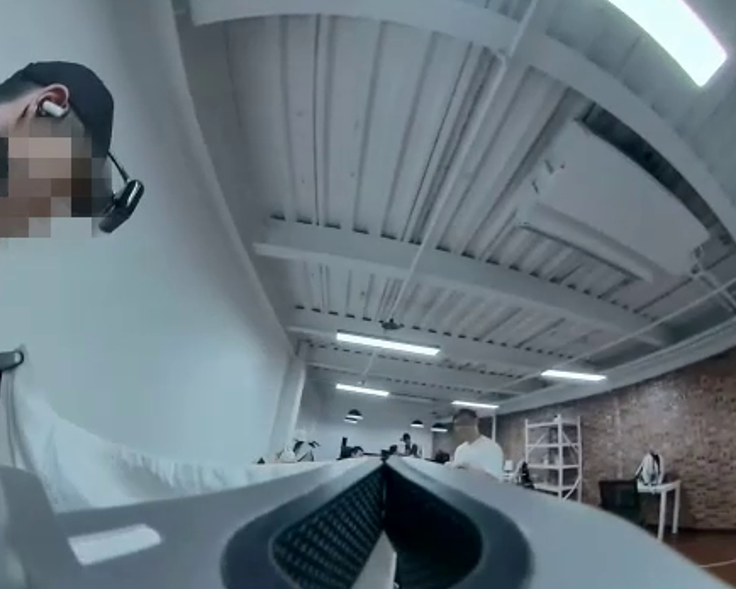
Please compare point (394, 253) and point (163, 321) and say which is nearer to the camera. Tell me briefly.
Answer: Comparing point (394, 253) with point (163, 321), the nearer to the camera is point (163, 321).
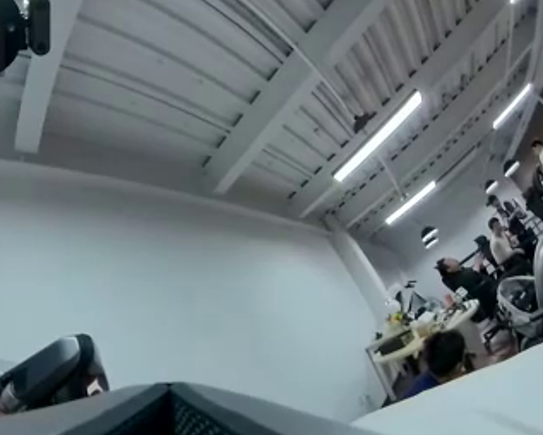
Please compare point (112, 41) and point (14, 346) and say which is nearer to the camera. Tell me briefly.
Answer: Comparing point (112, 41) with point (14, 346), the nearer to the camera is point (14, 346).
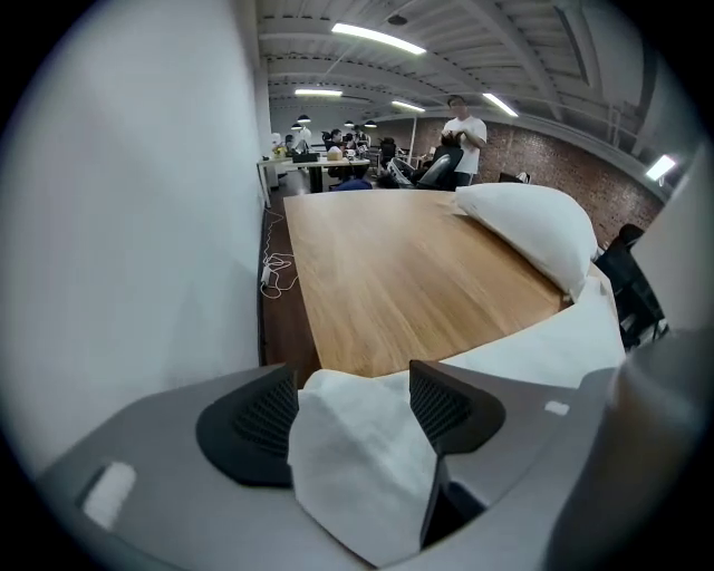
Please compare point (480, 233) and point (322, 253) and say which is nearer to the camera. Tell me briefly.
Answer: Comparing point (480, 233) with point (322, 253), the nearer to the camera is point (322, 253).
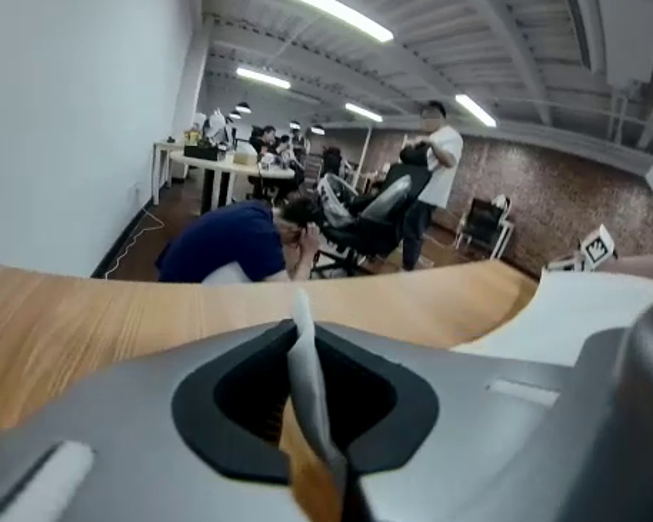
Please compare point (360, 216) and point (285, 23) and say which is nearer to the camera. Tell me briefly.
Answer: Comparing point (360, 216) with point (285, 23), the nearer to the camera is point (360, 216).
